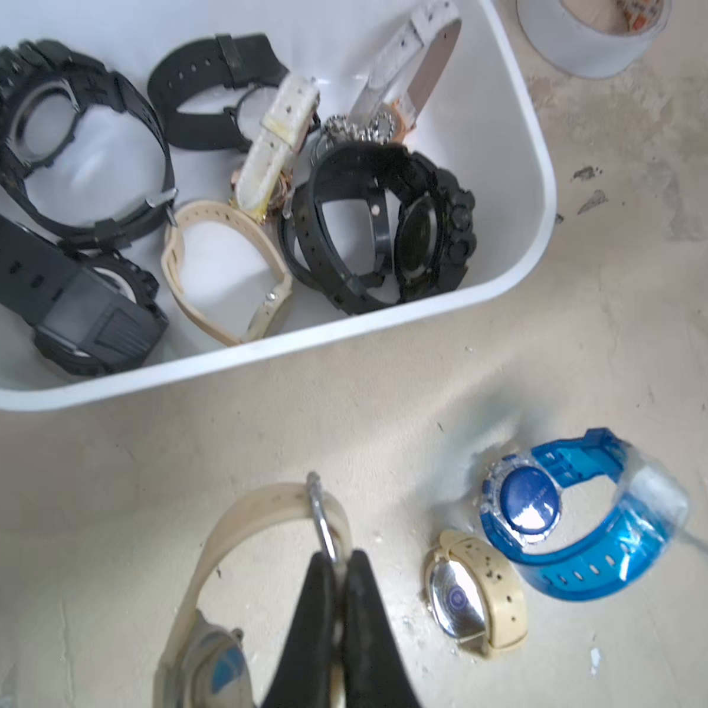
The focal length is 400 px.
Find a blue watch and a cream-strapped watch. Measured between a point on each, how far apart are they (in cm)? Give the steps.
Blue watch: at (585, 571), depth ≈ 13.4 cm
Cream-strapped watch: at (203, 210), depth ≈ 19.5 cm
Difference in the image plane ≈ 20.1 cm
Depth difference = 19.5 - 13.4 = 6.1 cm
Distance = √(difference in the image plane² + depth difference²) = √(20.1² + 6.1²) = 21.0 cm
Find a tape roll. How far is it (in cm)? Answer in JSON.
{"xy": [589, 52], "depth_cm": 24.6}
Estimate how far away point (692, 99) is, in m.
0.263
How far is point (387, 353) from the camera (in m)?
0.204
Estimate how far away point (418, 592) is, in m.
0.185
